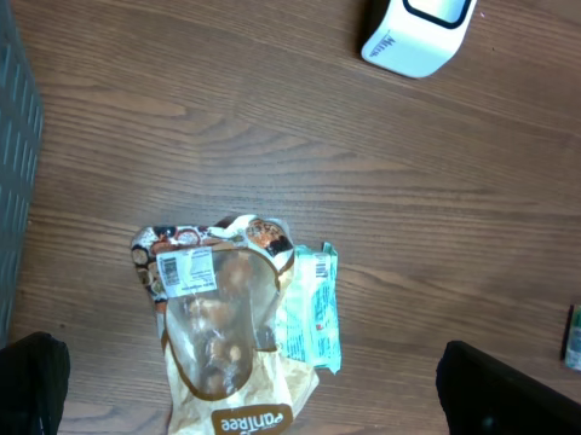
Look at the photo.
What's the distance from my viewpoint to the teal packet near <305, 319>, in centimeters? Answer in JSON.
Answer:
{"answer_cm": 37.4}
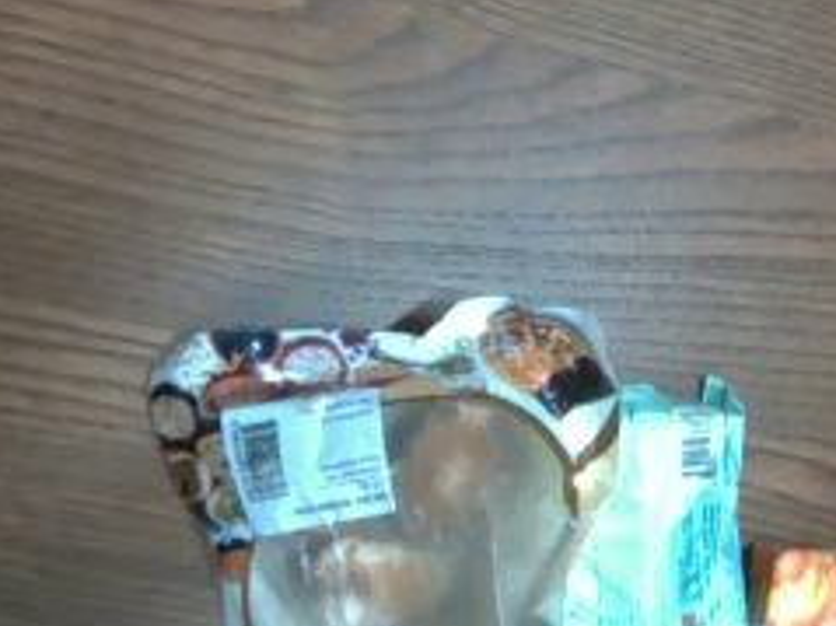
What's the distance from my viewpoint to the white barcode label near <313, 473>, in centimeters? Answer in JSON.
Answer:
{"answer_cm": 34.0}
